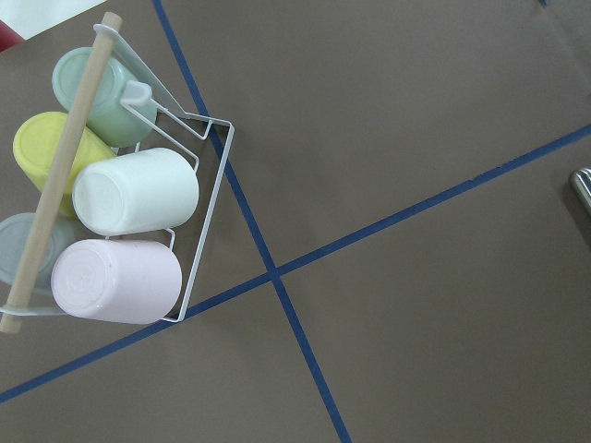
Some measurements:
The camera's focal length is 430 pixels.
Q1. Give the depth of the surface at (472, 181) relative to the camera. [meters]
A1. 0.457 metres

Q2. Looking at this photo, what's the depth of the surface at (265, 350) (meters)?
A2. 0.451 metres

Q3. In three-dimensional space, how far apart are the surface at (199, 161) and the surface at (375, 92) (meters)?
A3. 0.213 metres

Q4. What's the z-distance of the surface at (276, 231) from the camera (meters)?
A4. 0.470 metres

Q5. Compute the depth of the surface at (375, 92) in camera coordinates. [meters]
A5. 0.483 metres

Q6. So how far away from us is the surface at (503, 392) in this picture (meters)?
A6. 0.422 metres

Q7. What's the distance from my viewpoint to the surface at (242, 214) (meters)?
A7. 0.477 metres

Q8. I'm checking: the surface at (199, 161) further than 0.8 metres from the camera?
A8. nope

